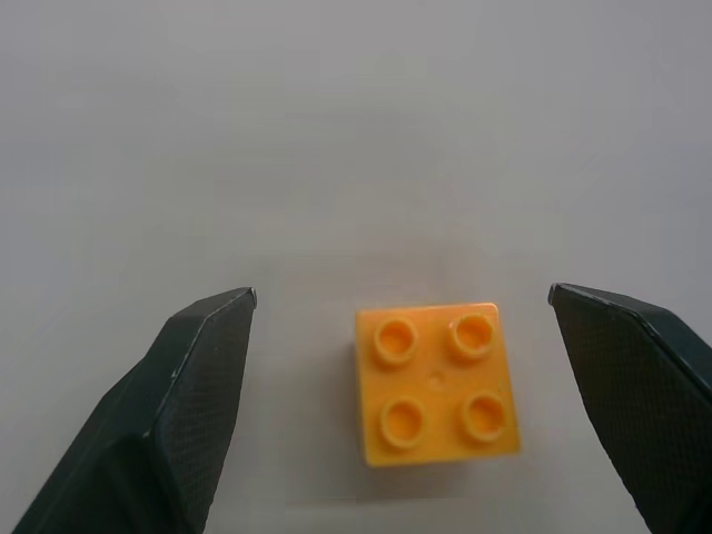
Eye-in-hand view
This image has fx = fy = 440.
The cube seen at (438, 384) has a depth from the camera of 3.6 in.
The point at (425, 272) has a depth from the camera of 4.9 in.
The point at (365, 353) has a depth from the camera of 3.7 in.
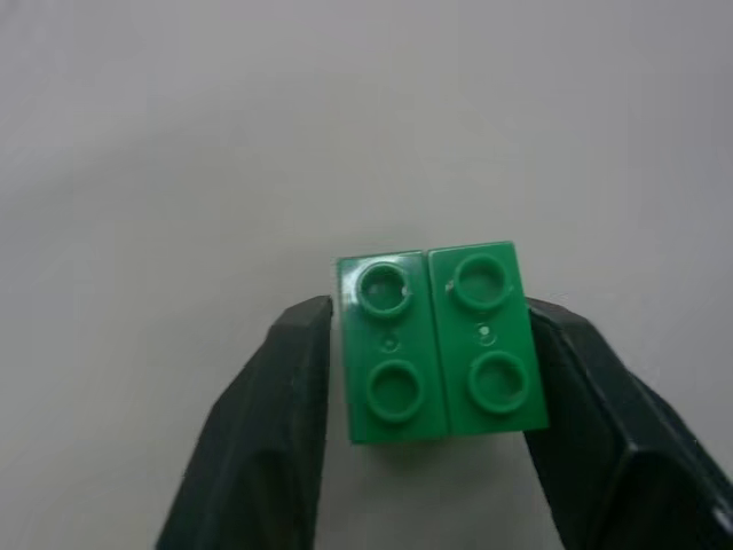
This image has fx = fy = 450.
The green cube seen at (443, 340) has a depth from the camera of 3.1 in.
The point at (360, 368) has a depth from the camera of 3.1 in.
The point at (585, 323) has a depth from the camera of 3.1 in.
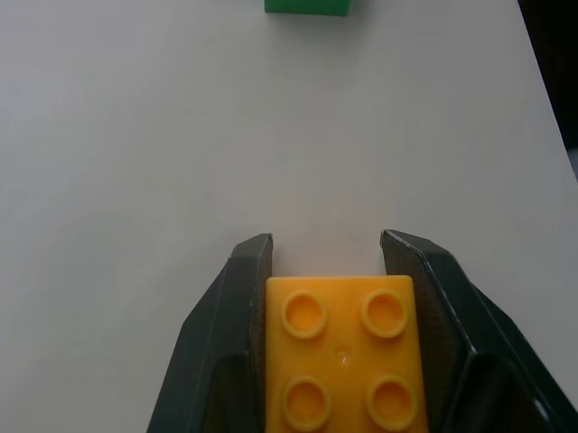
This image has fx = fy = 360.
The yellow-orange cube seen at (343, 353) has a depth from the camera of 2.8 in.
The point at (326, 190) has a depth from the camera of 4.6 in.
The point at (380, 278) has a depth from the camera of 3.0 in.
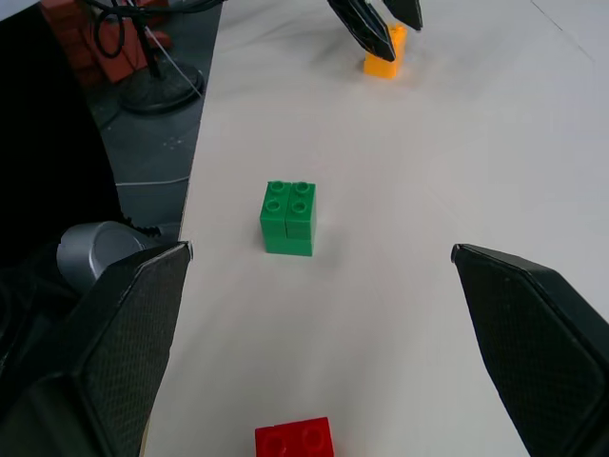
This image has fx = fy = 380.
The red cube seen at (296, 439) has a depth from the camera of 5.4 in.
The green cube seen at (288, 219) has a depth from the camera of 8.2 in.
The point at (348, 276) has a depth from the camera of 9.0 in.
